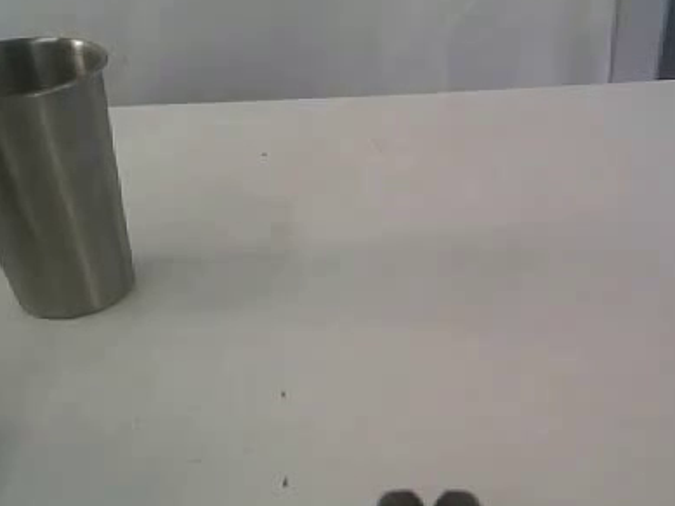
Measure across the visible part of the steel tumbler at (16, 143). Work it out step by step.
Physical span ≈ 13.3 cm
Edge pixels: (4, 40), (37, 315)
Apparent span = sqrt((37 - 4)^2 + (315 - 40)^2) = 277 px
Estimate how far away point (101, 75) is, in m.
0.393
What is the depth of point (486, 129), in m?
0.654
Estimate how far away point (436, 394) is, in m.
0.383
